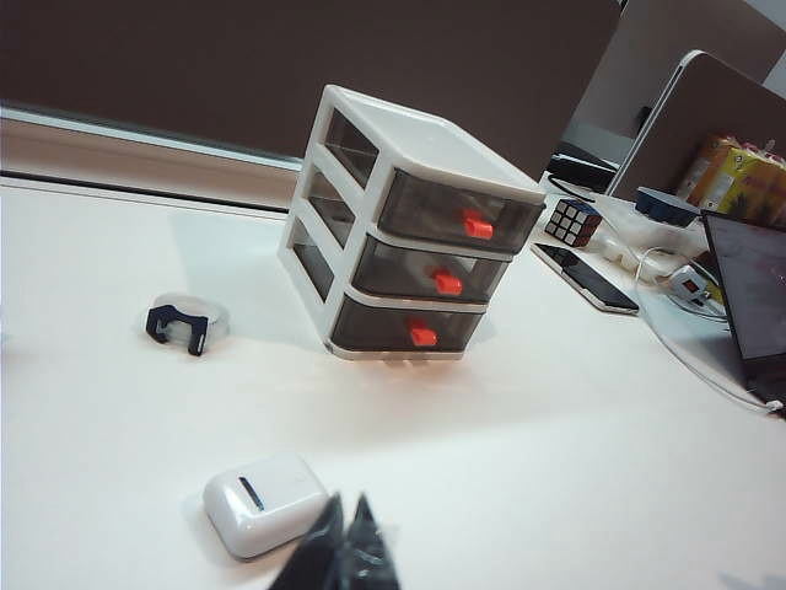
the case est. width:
5 cm
